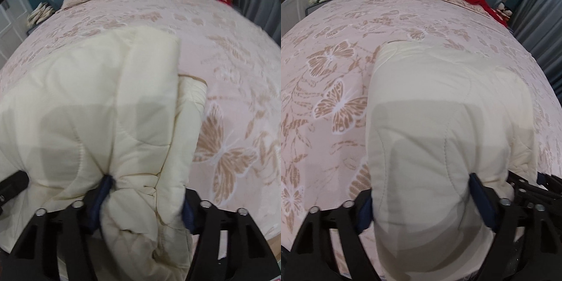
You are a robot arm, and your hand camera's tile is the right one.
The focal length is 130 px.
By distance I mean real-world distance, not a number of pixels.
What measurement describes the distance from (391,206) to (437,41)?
396 mm

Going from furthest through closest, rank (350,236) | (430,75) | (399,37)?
1. (399,37)
2. (430,75)
3. (350,236)

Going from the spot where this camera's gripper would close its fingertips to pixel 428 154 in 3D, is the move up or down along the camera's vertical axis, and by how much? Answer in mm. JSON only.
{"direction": "up", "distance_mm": 25}

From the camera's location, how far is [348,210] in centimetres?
6.4

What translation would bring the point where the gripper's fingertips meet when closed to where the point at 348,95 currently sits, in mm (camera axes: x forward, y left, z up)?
(60, 126, 109)

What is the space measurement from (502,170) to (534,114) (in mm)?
347

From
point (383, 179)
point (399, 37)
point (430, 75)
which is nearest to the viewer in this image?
point (383, 179)

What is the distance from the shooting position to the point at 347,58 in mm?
219

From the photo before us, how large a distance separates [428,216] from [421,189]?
2.3cm

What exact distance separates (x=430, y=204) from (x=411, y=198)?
0.050 feet

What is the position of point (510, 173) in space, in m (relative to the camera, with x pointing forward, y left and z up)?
(0.135, -0.110, -0.042)

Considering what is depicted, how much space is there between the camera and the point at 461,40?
1.109 feet

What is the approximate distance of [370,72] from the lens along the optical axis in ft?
0.706

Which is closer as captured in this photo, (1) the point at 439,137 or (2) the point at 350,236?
(2) the point at 350,236

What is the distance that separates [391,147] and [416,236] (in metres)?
0.071

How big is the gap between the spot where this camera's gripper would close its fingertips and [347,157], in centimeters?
10.9

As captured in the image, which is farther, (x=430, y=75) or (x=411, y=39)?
(x=411, y=39)

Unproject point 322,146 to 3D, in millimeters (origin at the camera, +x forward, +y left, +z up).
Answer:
(155, 143, -9)

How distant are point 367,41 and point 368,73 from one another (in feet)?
0.426

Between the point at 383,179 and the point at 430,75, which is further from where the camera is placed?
the point at 430,75

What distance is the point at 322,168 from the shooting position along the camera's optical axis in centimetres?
14.6

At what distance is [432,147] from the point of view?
0.098 m

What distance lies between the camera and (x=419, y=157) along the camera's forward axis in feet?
0.311

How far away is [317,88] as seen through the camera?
18.0 centimetres

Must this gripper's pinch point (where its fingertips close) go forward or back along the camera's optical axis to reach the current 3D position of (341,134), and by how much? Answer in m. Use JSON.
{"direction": "forward", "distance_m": 0.038}

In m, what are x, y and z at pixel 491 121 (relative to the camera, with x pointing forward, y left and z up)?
(0.120, -0.071, 0.019)

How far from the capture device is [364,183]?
155 mm
